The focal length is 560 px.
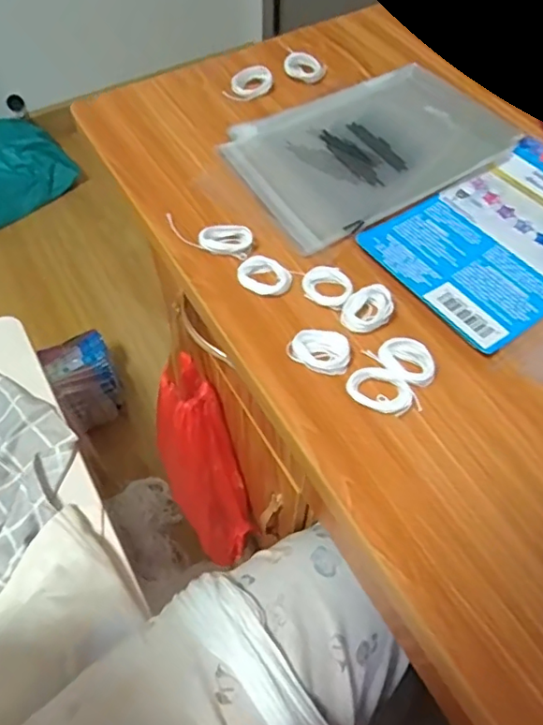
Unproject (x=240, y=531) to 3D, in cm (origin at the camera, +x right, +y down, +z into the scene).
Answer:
(-4.3, 23.3, 77.2)

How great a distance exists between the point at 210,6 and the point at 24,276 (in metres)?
0.732

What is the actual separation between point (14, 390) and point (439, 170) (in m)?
0.549

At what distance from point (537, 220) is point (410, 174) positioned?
0.313 ft

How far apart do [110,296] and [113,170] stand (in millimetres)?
888

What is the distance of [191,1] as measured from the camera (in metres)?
1.069

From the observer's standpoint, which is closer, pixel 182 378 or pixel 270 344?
pixel 270 344

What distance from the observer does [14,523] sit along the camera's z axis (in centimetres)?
61.8

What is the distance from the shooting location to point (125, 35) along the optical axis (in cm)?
107.6

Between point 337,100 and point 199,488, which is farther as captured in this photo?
point 199,488

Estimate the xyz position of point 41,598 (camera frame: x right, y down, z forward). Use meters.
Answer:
(-0.219, 0.224, 0.533)

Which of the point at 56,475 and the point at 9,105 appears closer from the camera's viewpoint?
the point at 56,475

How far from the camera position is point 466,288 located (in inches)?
14.12

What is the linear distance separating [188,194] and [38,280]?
106.9 cm

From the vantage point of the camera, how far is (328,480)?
29.4 cm

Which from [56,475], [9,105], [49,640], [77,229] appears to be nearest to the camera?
[49,640]

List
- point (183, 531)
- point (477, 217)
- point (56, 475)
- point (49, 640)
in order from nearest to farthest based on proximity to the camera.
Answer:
1. point (477, 217)
2. point (49, 640)
3. point (56, 475)
4. point (183, 531)

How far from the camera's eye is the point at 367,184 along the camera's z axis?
16.13 inches

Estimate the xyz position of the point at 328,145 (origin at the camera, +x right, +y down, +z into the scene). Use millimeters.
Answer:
(44, -168, 435)

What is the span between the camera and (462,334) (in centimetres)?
33.7

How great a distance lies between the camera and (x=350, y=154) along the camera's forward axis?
0.429 meters

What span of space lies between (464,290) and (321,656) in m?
0.304

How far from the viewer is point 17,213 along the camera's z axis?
1.483 m
